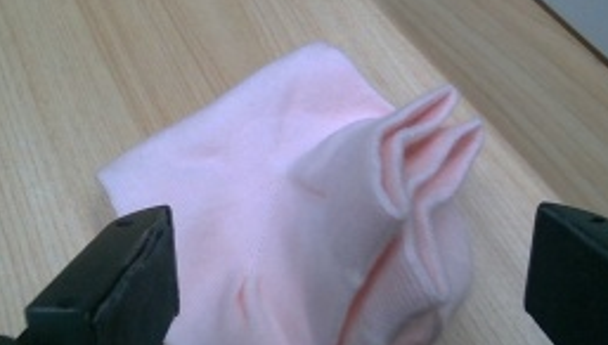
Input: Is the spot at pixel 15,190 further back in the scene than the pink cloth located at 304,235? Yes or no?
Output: yes
